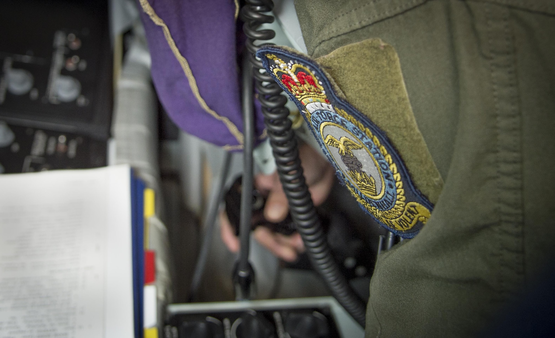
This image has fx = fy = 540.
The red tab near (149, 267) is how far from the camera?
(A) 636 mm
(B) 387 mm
(B) 387 mm
